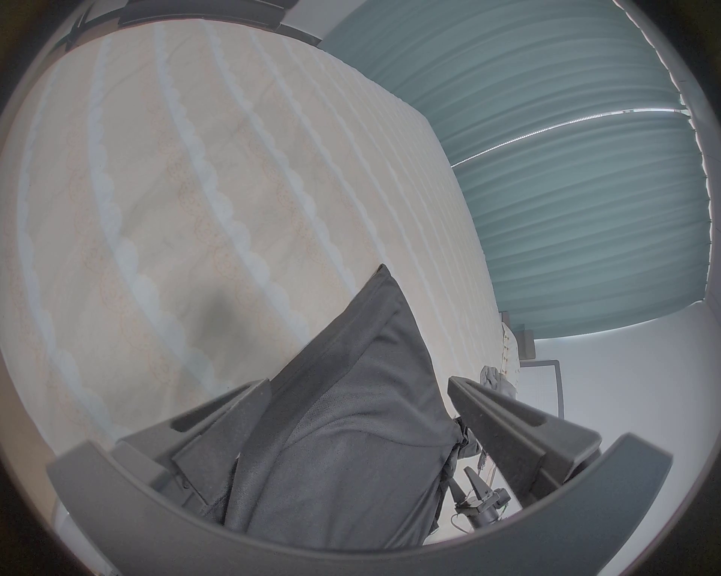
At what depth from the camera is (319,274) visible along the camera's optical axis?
17.9 centimetres

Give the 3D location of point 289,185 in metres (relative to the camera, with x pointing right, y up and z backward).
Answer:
(-0.068, 0.099, -0.169)

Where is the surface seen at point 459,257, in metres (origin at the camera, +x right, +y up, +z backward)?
(0.306, 0.094, -0.557)

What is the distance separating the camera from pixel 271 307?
0.142 metres

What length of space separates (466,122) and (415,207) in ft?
4.131

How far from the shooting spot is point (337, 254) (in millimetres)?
200

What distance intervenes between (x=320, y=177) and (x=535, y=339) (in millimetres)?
2221

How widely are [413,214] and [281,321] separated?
318 mm

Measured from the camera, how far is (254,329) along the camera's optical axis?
130 mm

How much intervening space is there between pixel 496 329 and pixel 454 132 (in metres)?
1.326

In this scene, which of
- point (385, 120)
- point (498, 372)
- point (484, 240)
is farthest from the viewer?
point (484, 240)

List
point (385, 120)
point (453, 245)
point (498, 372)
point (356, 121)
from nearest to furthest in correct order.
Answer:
1. point (356, 121)
2. point (385, 120)
3. point (453, 245)
4. point (498, 372)

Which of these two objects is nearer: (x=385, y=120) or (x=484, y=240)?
(x=385, y=120)

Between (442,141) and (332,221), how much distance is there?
145.4 centimetres

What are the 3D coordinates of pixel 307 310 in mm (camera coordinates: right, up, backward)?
(-45, -19, -164)

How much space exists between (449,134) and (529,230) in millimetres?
885

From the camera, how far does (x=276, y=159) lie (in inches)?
6.36

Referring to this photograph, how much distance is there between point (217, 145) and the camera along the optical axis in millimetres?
120

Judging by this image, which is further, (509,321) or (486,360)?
(509,321)

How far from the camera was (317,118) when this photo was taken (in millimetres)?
213

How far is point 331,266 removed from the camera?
0.625ft

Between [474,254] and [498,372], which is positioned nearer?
[498,372]

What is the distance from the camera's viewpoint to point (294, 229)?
16.8 centimetres
